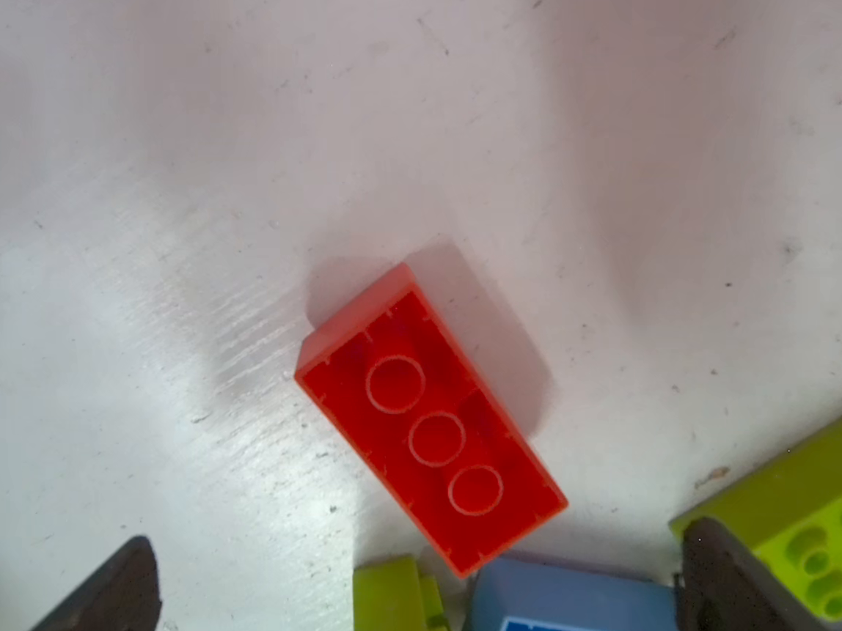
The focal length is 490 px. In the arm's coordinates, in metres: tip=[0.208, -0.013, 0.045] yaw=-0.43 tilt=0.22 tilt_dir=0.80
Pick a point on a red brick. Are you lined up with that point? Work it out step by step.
Red brick: pixel (431, 419)
Where the gripper would land: (362, 444)
Offset right in the image ≈ 0.014 m
Offset up in the image ≈ 0.017 m
Image right, in the arm's axes = (cos(yaw), sin(yaw)) = (cos(-0.43), sin(-0.43)) = (0.909, -0.417)
Image up, in the arm's axes = (-sin(yaw), cos(yaw)) = (0.417, 0.909)
Move = offset right · image right + offset up · image up = 0.014 · (0.909, -0.417) + 0.017 · (0.417, 0.909) = (0.020, 0.010) m
New position = tip + move = (0.208, -0.013) + (0.020, 0.010) = (0.228, -0.003) m
Distance to move = √(0.020² + 0.010²) = 0.022 m
Lined up (within 0.02 m)? 0.022 ≥ 0.02, so no
